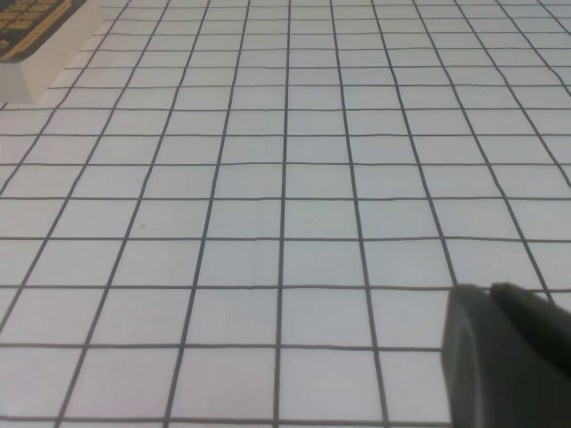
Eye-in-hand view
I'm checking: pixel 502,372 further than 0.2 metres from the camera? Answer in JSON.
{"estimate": false}
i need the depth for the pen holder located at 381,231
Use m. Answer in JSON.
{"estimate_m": null}
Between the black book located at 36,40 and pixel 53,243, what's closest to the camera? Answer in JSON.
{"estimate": "pixel 53,243"}
